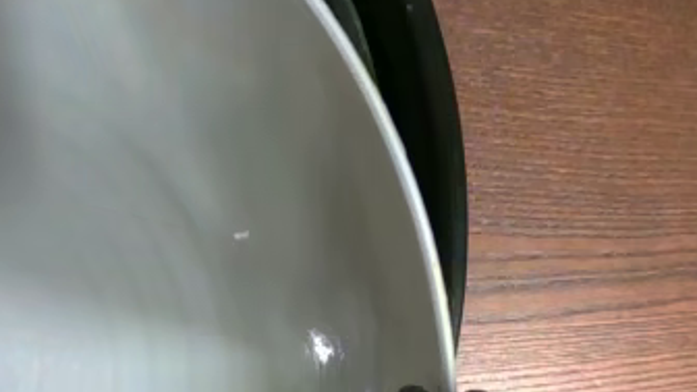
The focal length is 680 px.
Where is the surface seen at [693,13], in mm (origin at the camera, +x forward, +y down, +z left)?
(235, -69, -129)

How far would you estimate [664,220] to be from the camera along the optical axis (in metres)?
0.233

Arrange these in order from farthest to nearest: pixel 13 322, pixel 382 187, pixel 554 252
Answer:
1. pixel 554 252
2. pixel 13 322
3. pixel 382 187

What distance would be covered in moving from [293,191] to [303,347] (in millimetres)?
27

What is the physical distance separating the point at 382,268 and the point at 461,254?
0.277 feet

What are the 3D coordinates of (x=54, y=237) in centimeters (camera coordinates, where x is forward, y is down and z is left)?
(13.0, 0.7, 5.2)

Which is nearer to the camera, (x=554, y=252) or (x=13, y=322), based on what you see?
(x=13, y=322)

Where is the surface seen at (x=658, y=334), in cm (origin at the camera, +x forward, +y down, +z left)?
(23.3, 5.1, -11.3)

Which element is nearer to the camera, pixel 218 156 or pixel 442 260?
pixel 218 156

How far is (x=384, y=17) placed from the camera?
7.40 inches

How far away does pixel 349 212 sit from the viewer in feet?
0.366

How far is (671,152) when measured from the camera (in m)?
0.233

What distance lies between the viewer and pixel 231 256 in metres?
0.122

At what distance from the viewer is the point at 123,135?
12.4 centimetres

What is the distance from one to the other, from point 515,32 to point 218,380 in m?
0.147

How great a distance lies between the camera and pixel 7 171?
0.129 m

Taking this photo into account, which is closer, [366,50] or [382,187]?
[382,187]

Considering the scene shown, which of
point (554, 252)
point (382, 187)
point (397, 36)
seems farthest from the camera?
point (554, 252)

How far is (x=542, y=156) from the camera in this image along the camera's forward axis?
0.218 m

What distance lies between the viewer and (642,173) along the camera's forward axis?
230 millimetres

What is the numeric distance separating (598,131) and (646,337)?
0.250 feet

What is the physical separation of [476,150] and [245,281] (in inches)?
4.37

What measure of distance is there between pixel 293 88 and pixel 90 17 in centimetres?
3.8
